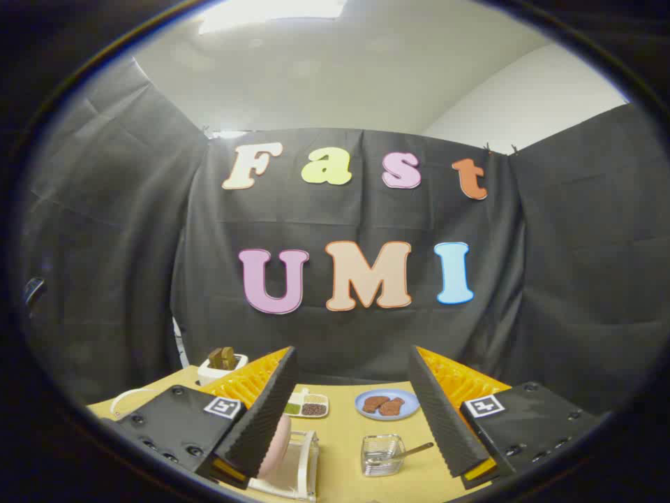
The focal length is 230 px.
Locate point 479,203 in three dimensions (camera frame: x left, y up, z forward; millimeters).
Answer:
(-717, 288, 967)

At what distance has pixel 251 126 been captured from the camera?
1897 mm

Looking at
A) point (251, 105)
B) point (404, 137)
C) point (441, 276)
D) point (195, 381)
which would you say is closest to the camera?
point (195, 381)

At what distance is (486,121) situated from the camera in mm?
1224

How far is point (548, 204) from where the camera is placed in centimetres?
71.2

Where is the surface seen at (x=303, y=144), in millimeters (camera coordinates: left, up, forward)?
(173, 631, 1062)

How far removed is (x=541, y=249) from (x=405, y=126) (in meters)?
2.219

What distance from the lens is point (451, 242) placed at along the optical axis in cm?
92.8

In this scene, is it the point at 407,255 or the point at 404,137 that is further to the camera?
the point at 404,137

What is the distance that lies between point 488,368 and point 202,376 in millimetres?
1168

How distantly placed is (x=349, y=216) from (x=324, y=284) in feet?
1.123

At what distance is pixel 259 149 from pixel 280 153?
0.133 meters

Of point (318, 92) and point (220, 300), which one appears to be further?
point (318, 92)

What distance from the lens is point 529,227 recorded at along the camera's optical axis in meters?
0.841

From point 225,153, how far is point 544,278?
5.873ft

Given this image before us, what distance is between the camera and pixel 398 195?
986 mm

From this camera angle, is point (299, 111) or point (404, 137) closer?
point (404, 137)

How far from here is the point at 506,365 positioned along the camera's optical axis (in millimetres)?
770

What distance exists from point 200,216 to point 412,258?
1018 millimetres

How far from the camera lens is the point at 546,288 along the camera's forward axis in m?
0.688

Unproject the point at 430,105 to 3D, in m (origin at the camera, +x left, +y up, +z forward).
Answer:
(-0.975, 1.859, 1.852)

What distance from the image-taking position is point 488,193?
974 mm

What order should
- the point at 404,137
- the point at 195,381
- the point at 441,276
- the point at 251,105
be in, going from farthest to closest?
the point at 251,105, the point at 404,137, the point at 441,276, the point at 195,381
